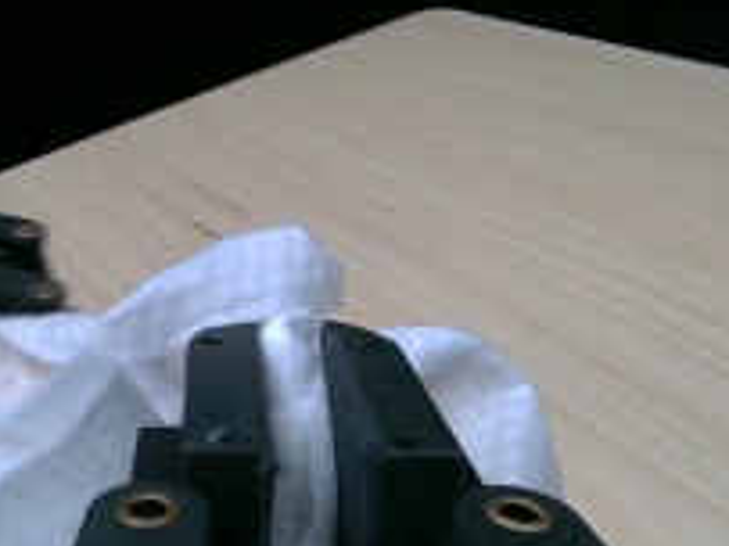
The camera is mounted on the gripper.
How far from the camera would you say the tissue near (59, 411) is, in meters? 0.116 metres
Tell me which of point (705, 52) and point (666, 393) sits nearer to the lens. Point (666, 393)
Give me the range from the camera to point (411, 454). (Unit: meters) 0.074 metres
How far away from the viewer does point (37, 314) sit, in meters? 0.179 metres
